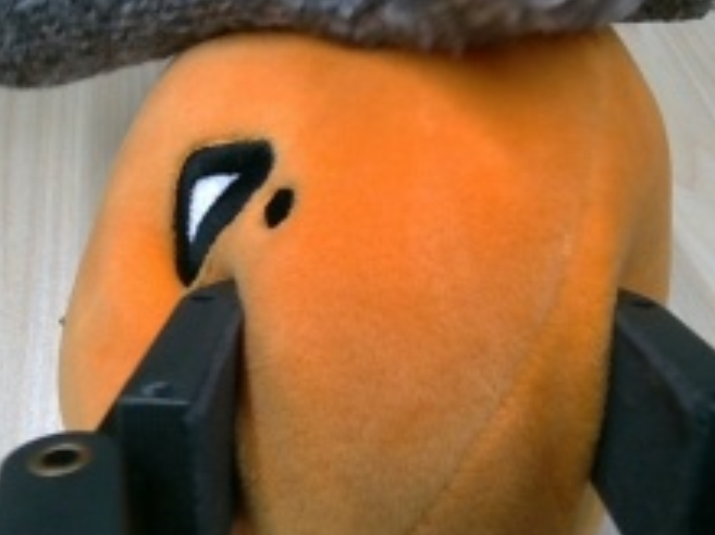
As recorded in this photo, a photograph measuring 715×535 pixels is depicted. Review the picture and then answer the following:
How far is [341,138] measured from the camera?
87mm

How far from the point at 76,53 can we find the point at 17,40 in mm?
11

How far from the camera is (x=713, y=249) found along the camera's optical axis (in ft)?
0.76

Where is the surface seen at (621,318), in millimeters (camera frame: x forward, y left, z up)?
(87, -32, -6)

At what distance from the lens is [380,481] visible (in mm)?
78

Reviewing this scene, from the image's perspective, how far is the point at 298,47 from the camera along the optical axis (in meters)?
0.11

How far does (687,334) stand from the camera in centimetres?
8.4

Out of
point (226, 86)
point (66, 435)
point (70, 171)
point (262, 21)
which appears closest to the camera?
point (66, 435)

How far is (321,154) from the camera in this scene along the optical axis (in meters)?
0.09

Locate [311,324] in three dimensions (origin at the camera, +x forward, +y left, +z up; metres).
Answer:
(0.081, 0.005, -0.007)

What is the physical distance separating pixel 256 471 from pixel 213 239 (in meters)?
0.03

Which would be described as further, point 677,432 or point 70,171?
point 70,171

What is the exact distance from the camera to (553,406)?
3.22 inches

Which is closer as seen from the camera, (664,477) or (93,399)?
(664,477)

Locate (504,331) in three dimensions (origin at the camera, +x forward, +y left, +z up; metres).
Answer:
(0.079, -0.016, -0.007)

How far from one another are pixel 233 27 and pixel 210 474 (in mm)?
69

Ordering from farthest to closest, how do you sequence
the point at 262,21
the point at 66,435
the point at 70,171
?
the point at 70,171 → the point at 262,21 → the point at 66,435

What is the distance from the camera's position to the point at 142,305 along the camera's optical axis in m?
0.10

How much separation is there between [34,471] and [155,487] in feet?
0.04

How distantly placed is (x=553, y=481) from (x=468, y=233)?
31mm

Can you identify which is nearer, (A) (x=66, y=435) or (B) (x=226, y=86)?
(A) (x=66, y=435)

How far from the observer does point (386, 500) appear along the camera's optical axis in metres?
0.08

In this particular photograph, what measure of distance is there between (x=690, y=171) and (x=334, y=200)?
207 millimetres
